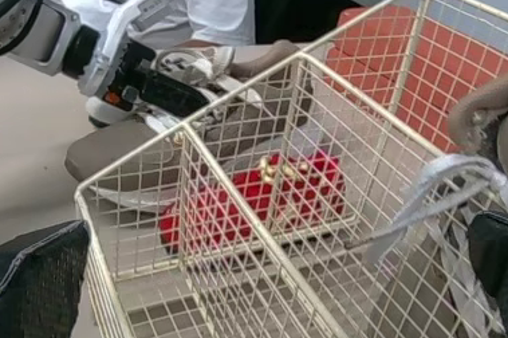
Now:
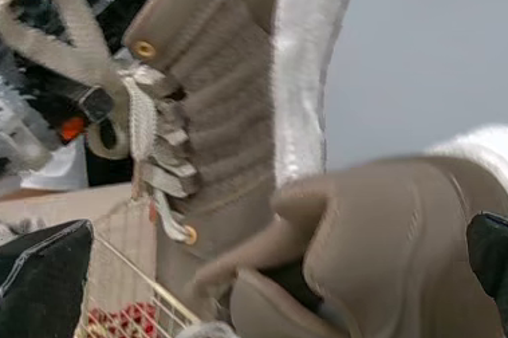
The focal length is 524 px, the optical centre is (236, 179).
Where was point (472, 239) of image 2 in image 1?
on the gripper
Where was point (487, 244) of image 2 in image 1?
on the gripper
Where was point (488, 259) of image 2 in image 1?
on the gripper
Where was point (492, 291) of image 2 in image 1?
on the gripper
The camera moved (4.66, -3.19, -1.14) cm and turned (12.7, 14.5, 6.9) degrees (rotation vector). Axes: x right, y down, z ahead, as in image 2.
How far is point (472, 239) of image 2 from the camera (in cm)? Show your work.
Match in image 1: it moves with the camera, so can't triangulate
Estimated depth ≈ 10.0 cm
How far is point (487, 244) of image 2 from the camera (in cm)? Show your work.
Match in image 1: it moves with the camera, so can't triangulate
Estimated depth ≈ 9.6 cm
